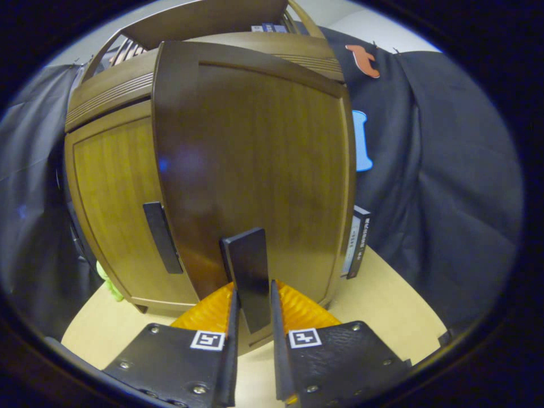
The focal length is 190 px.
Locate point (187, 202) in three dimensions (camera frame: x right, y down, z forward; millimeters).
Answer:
(-52, -2, 104)

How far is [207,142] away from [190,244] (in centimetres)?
7.6

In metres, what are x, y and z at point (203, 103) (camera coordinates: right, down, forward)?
(-0.042, -0.074, 0.095)

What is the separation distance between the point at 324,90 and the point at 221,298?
0.23 metres

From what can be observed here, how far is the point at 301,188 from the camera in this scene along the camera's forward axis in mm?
164

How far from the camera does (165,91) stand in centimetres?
7.6

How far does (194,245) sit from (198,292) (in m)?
0.05

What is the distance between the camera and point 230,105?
10.6 cm

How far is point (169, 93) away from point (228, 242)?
11.4 cm

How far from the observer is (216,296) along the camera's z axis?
105 mm

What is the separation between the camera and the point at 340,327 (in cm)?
6.5

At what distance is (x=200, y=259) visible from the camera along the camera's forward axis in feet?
0.38

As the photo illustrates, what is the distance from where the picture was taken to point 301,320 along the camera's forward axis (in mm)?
81

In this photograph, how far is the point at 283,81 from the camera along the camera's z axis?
12.5 cm

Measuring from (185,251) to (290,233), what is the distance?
0.10m

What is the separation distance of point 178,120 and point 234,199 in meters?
0.07

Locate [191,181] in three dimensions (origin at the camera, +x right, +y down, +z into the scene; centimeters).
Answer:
(-4.9, -1.6, 10.3)

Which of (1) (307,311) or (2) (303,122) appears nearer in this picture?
(1) (307,311)

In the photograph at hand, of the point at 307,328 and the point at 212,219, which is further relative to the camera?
the point at 212,219

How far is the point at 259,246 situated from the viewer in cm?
12.4

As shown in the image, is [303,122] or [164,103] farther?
[303,122]
